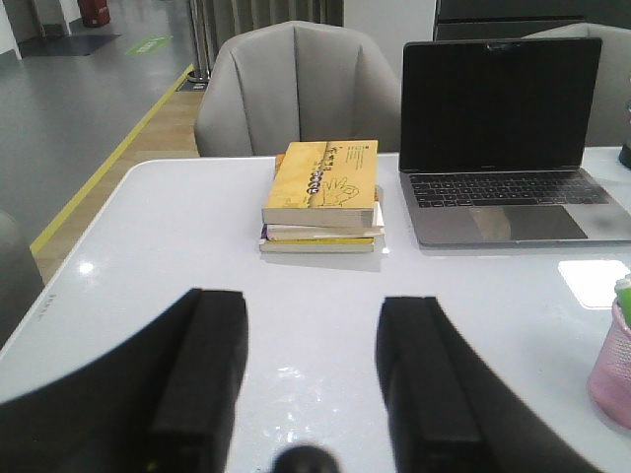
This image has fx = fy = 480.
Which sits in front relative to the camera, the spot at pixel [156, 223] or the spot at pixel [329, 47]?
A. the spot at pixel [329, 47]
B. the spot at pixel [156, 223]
B
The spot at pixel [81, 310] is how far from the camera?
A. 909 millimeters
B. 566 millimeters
B
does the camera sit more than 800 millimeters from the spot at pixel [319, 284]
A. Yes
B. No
B
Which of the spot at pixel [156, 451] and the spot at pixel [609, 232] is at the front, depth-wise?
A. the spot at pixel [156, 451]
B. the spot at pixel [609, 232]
A
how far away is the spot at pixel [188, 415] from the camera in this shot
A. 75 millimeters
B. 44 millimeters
A
